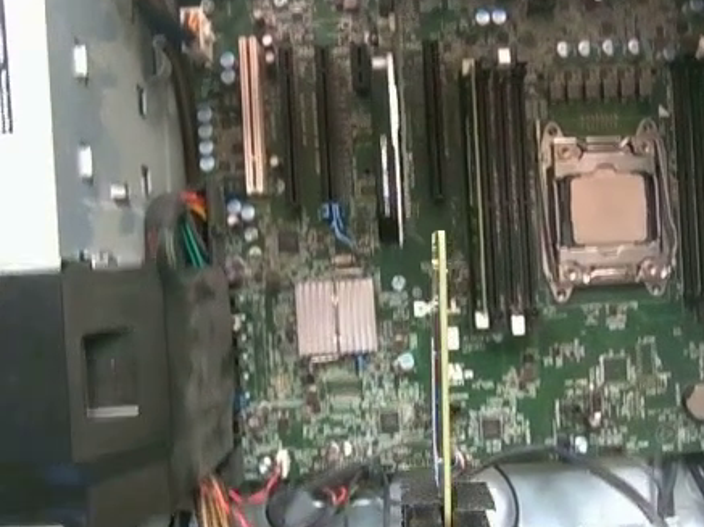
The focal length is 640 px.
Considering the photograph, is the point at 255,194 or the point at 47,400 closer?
the point at 47,400

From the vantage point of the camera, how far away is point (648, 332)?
0.36 meters

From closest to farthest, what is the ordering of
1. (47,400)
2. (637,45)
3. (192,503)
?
1. (47,400)
2. (192,503)
3. (637,45)

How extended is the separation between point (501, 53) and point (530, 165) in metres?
0.06

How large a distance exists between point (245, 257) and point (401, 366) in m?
0.11

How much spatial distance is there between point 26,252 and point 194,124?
16.2 cm

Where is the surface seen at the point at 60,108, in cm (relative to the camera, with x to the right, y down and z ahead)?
(-10.4, -5.5, 23.6)

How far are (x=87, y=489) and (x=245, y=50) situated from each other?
9.26 inches

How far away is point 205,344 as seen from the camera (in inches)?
11.87

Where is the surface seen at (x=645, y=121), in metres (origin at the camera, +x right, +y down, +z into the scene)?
(0.170, -0.082, 0.357)

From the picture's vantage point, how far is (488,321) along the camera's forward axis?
35.4 centimetres

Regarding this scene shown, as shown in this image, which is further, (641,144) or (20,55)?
(641,144)

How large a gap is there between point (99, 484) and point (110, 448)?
0.01 meters

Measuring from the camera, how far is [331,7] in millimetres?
369

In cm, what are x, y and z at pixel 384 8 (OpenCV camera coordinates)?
(1.6, -12.2, 30.5)

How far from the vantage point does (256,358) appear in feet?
1.22

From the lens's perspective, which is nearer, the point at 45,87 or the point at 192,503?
the point at 45,87

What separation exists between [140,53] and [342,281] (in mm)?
154

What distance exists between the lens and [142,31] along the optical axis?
319 mm

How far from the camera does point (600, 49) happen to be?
35.7cm

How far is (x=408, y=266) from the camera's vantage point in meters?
0.37

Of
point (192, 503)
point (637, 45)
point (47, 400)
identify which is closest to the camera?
point (47, 400)

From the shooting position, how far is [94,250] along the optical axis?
0.829 ft
